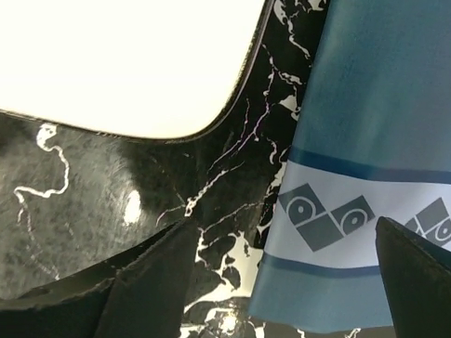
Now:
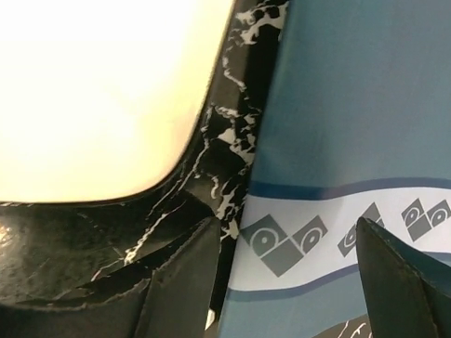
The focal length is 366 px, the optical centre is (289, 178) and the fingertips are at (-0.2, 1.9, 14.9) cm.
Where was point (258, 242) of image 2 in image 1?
[295, 210]
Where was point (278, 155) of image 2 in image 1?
[320, 123]
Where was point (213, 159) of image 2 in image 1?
[273, 124]
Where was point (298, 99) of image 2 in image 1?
[345, 66]
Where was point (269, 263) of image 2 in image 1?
[304, 234]
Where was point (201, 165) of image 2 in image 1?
[261, 129]
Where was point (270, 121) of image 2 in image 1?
[313, 87]
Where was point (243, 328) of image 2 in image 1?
[277, 296]
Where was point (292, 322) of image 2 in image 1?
[328, 305]
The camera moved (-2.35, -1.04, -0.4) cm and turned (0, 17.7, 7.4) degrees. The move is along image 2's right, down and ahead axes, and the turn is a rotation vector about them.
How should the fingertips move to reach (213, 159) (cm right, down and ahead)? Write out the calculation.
In image 1: (273, 124)
Lens distortion: small
Corrected for the turn = (273, 124) rotated by (0, -17.7, -7.4) degrees = (147, 131)
Shift in x = 147 − 213 = -66 px
Pixels from centre = 147 − 289 = -142 px
Depth = (focal length × move right − pixels from centre × move ahead) / shift = (366 × (-2.35) − (-142) × (-0.4)) / (-66) = (-860.1 − 56.8) / (-66) = -916.9 / (-66) = 13.9 cm
Right of the camera = (x − centre x) × depth / focal length = (213 − 289) × 13.9 / 366 = -2.9 cm
Down from the camera = (y − centre y) × depth / focal length = (159 − 178) × 13.9 / 366 = -0.7 cm
From the fingertips = (right, down, depth) − fingertips = (-2.9, -0.7, 13.9) − (-0.2, 1.9, 14.9) = (-2.7, -2.6, -1.0) cm
Between the fingers? no
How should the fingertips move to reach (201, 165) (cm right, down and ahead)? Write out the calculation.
In image 1: (261, 129)
Lens distortion: small
Corrected for the turn = (261, 129) rotated by (0, -17.7, -7.4) degrees = (134, 137)
Shift in x = 134 − 201 = -67 px
Pixels from centre = 134 − 289 = -155 px
Depth = (focal length × move right − pixels from centre × move ahead) / shift = (366 × (-2.35) − (-155) × (-0.4)) / (-67) = (-860.1 − 62) / (-67) = -922.1 / (-67) = 13.8 cm
Right of the camera = (x − centre x) × depth / focal length = (201 − 289) × 13.8 / 366 = -3.3 cm
Down from the camera = (y − centre y) × depth / focal length = (165 − 178) × 13.8 / 366 = -0.5 cm
From the fingertips = (right, down, depth) − fingertips = (-3.3, -0.5, 13.8) − (-0.2, 1.9, 14.9) = (-3.1, -2.4, -1.1) cm
Between the fingers? no
